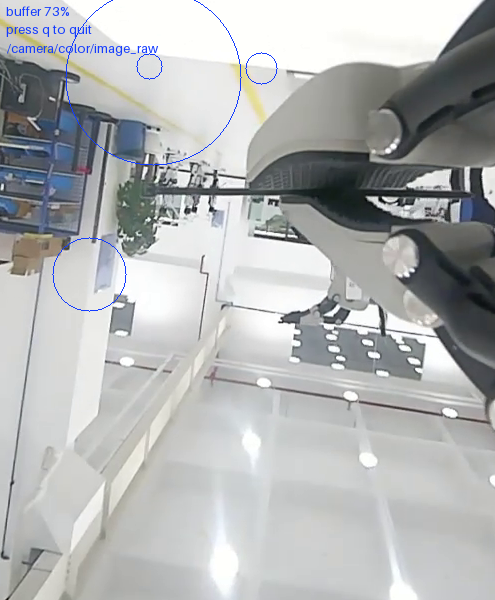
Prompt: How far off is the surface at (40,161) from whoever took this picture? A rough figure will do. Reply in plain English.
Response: 4.5 m, roughly.

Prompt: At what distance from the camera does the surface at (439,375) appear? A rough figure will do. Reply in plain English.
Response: I'd estimate 7.7 m.

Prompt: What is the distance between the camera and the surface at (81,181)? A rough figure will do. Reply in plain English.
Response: 5.1 m or so.

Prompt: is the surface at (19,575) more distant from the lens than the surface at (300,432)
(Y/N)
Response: N

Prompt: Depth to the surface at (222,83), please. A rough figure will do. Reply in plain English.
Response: About 3.3 m from the camera.

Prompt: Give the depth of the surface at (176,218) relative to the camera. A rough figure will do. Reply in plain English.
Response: The depth is 7.4 m.

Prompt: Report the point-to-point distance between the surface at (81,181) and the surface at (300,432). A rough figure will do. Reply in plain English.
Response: That's roughly 4.7 m.

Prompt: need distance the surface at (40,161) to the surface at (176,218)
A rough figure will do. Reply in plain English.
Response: Just about 3.1 m.

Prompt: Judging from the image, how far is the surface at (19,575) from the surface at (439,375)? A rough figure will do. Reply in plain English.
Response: Approximately 6.1 m.

